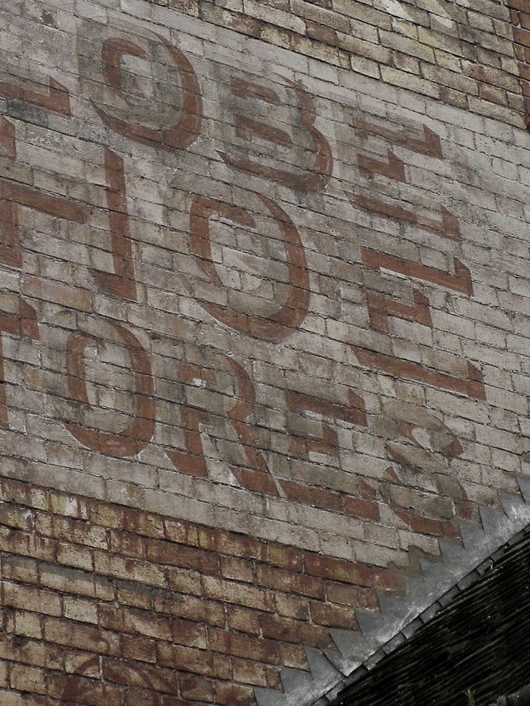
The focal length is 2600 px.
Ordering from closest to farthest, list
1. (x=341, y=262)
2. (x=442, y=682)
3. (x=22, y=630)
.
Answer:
(x=442, y=682), (x=22, y=630), (x=341, y=262)

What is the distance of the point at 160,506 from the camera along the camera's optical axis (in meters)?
11.3

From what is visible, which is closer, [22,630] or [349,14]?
[22,630]

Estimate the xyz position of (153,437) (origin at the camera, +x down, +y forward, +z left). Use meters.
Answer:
(0.37, 11.41, 0.49)

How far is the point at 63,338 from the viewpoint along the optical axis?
1135 centimetres

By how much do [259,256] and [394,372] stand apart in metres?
0.86

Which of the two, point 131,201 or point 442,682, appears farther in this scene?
point 131,201

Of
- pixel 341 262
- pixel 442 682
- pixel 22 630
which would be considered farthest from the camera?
pixel 341 262

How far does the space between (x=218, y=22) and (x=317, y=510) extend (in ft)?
8.40

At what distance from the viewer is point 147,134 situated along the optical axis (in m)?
12.1

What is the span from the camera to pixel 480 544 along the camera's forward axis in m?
12.3

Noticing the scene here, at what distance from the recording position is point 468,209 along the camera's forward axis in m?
13.2

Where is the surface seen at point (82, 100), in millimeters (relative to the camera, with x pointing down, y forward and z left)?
(-1170, 11996, 843)

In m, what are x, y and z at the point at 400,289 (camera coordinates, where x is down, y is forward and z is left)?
(-0.31, 12.67, -0.66)

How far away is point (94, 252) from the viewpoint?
11652mm

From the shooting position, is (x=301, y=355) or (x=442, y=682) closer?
(x=442, y=682)

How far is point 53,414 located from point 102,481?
353 mm

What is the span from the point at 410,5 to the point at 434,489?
285 centimetres

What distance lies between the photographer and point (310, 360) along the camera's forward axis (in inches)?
478

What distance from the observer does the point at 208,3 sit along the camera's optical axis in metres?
12.7

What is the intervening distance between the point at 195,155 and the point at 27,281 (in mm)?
1300

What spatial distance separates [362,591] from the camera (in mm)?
11750

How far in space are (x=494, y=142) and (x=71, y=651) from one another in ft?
13.7
